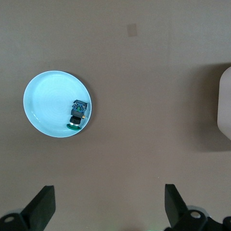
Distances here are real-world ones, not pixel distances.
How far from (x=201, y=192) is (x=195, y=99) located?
0.303 metres

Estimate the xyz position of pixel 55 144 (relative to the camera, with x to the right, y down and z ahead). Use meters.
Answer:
(-0.179, 0.088, 0.558)

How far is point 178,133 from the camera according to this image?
1.756 ft

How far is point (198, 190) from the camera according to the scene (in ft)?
1.902

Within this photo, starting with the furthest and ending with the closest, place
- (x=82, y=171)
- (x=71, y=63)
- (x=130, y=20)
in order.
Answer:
(x=82, y=171) > (x=71, y=63) > (x=130, y=20)

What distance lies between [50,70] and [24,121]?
0.169 meters

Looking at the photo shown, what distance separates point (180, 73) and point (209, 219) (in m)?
0.443

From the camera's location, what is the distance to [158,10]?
45.7 cm

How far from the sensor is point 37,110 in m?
0.531

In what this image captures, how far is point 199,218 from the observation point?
0.320ft

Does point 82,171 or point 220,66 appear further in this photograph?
point 82,171

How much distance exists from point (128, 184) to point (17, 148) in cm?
35.3

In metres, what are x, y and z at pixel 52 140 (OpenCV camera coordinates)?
(-0.186, 0.073, 0.555)

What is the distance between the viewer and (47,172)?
58.2 cm

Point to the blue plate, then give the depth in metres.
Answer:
(44, 101), 0.525 metres

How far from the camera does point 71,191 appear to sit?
23.47 inches

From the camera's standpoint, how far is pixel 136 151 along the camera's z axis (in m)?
0.554

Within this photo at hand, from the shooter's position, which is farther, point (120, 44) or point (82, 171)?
point (82, 171)
